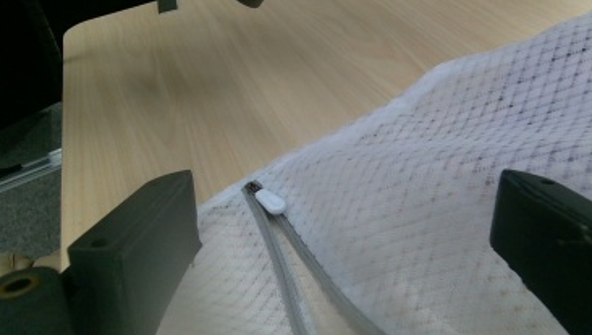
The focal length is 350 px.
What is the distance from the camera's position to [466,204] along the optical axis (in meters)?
0.15

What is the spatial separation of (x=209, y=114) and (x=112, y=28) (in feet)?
0.66

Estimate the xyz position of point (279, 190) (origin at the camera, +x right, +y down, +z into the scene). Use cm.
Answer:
(-1.0, 1.3, 20.6)

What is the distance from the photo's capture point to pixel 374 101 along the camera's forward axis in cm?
24.5

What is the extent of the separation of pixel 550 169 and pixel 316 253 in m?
0.11

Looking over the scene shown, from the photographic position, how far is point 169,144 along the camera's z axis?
9.71 inches

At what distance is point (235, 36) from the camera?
0.33m

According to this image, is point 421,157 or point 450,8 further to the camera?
point 450,8

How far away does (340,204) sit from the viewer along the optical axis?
187 millimetres

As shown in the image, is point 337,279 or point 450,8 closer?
point 337,279

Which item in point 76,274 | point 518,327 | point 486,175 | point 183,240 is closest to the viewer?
point 76,274

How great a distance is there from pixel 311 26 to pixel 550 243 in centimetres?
29.0

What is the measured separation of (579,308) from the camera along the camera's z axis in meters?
0.07

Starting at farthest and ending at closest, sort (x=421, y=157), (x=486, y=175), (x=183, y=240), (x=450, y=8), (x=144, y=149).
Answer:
(x=450, y=8) > (x=144, y=149) > (x=421, y=157) > (x=486, y=175) > (x=183, y=240)

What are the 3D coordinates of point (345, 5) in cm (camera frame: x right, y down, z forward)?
(4.8, -15.8, 33.9)

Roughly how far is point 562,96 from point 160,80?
283mm

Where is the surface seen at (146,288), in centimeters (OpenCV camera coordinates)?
(-2.9, 2.4, 7.0)

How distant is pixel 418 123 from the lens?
207mm

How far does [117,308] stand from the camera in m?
0.06

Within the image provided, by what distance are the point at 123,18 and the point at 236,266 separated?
333mm

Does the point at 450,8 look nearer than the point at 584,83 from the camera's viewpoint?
No

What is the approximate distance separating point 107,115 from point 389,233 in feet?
0.76

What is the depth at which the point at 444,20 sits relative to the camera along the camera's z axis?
30.0cm
